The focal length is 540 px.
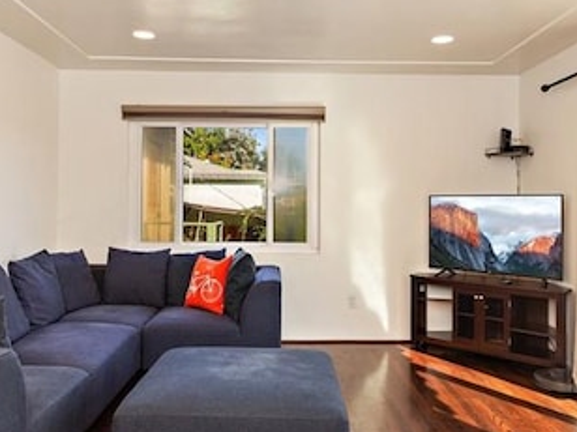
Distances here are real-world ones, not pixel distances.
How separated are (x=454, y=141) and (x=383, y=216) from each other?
902 millimetres

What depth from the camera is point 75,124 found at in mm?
4687

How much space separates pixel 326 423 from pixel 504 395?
1.82m

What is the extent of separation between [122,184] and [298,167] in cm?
155

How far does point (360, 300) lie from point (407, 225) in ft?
2.54

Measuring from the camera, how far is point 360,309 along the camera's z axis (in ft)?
15.5

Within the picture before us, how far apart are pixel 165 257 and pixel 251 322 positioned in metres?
1.02

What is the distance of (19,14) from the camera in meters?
3.30

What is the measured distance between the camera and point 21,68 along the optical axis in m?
3.96

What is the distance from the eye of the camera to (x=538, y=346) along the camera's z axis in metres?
3.93

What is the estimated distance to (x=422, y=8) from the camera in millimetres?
3203

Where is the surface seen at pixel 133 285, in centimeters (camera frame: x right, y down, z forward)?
(-118, 53, 409)

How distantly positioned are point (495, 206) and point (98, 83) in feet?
11.3

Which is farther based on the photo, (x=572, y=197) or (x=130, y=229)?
(x=130, y=229)

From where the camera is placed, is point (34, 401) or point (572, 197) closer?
point (34, 401)

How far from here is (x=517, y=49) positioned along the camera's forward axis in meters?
4.01

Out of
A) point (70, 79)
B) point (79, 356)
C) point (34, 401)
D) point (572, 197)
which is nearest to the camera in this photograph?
point (34, 401)

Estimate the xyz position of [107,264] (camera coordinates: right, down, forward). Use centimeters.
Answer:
(-142, 39, 423)

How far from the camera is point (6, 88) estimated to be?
12.3ft

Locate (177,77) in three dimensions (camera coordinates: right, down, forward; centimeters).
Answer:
(-96, -119, 467)

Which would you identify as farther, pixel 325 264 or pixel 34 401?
pixel 325 264

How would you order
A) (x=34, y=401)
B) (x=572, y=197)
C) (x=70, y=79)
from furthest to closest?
(x=70, y=79), (x=572, y=197), (x=34, y=401)

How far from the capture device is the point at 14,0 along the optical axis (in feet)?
10.1
